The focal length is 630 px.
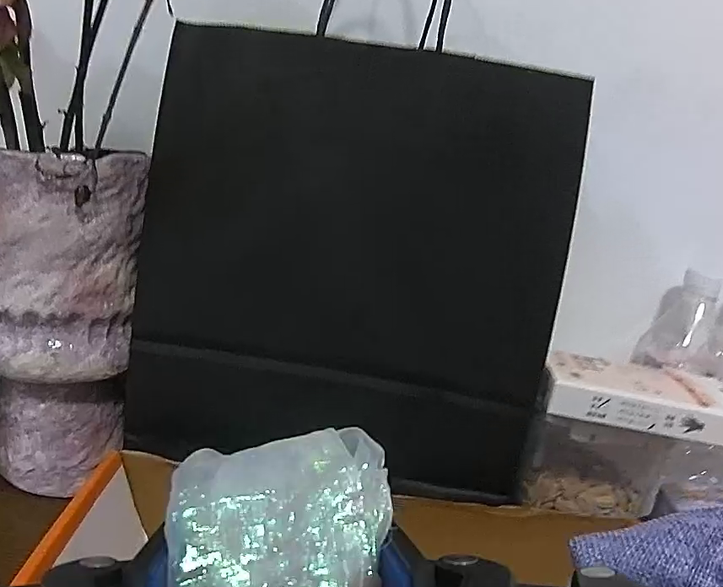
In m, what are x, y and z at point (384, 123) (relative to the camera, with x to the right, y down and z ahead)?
(0.015, -0.098, 0.355)

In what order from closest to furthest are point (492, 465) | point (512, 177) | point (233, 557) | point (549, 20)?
point (233, 557), point (512, 177), point (492, 465), point (549, 20)

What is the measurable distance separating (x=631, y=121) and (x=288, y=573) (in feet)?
1.508

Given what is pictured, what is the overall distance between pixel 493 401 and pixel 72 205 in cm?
28.1

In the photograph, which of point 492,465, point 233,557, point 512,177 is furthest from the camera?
point 492,465

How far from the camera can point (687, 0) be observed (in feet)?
1.441

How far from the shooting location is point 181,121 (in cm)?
35.5

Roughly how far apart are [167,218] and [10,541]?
0.230m

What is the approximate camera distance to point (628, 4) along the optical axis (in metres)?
0.442

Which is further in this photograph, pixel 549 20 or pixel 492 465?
pixel 549 20

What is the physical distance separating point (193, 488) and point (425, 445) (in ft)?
0.884

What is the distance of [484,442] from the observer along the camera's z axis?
14.89 inches

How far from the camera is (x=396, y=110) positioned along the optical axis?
0.354 m

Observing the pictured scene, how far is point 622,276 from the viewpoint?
0.484 meters

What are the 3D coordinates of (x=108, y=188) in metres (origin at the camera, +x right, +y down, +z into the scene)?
(-0.152, -0.068, 0.360)

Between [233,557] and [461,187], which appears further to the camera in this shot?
[461,187]

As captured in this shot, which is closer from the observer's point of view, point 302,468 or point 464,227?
point 302,468

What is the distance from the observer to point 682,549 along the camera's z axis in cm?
15.1

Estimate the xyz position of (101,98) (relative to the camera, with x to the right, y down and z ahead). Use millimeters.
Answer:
(-195, -157, 443)

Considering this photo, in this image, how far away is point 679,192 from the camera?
47.1 cm

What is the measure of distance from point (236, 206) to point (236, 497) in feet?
0.851

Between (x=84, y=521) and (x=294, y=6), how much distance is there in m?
0.382

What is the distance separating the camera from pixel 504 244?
35.9 centimetres
